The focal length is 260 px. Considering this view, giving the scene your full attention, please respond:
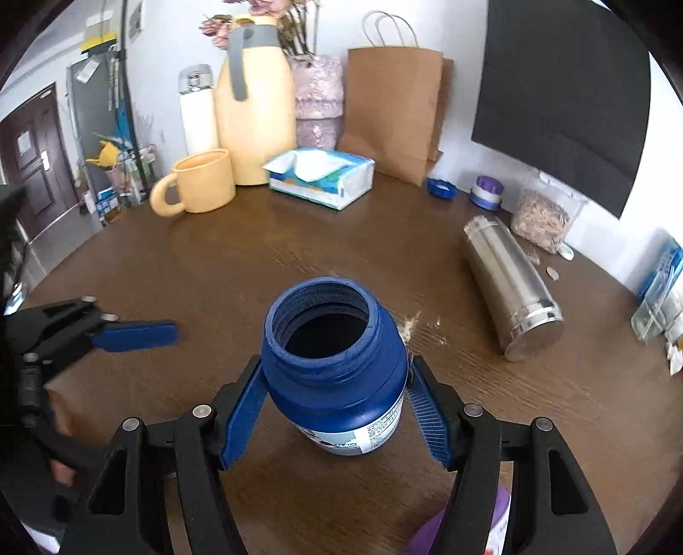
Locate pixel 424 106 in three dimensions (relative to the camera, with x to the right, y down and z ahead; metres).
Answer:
(0.144, -0.308, 0.344)

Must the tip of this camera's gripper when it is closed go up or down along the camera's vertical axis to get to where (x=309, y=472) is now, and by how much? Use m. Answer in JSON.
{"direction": "down", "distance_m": 0.078}

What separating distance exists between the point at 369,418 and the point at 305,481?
0.092 metres

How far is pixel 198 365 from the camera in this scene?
0.603ft

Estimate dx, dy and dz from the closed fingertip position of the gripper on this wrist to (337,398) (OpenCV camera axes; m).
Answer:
(-0.001, 0.000, -0.046)

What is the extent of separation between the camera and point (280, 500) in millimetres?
121

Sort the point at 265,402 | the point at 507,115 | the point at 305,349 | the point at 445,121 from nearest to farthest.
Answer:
the point at 305,349 → the point at 265,402 → the point at 507,115 → the point at 445,121

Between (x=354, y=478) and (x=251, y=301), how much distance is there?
0.172m

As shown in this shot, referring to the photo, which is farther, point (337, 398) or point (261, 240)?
point (261, 240)

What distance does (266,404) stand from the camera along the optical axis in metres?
0.168

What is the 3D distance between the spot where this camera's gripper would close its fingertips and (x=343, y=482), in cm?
8.4

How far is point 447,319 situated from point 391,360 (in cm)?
15.9

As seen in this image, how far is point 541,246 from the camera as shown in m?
0.326

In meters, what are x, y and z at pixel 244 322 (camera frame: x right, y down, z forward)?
(-0.081, 0.028, 0.217)

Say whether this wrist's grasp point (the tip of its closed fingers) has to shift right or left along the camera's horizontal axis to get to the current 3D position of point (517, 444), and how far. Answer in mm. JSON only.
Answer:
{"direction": "right", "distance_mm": 54}

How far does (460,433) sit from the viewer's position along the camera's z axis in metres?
0.065

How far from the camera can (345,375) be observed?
0.081 m

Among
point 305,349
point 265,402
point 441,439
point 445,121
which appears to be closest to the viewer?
point 441,439

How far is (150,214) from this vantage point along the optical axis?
35.6cm

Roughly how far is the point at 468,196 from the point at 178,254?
1.594ft

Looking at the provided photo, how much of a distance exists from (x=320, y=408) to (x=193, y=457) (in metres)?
0.046

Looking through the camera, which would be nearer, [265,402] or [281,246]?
[265,402]

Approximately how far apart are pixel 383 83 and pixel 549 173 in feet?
1.050

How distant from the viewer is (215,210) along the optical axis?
35.2 cm

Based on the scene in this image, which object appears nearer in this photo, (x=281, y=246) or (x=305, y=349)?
(x=305, y=349)

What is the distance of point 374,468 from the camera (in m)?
0.139

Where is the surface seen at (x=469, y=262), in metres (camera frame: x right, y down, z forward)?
(0.144, -0.030, 0.262)
